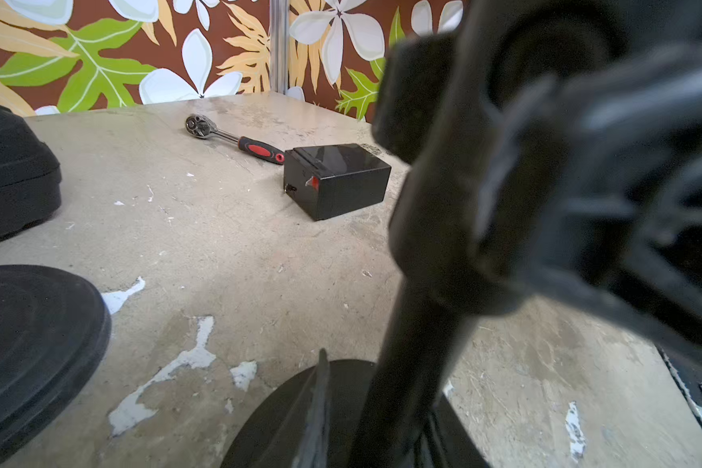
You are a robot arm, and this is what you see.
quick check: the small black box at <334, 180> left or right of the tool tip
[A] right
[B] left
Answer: B
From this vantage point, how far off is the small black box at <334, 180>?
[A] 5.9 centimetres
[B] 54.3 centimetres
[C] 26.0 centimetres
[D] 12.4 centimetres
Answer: C
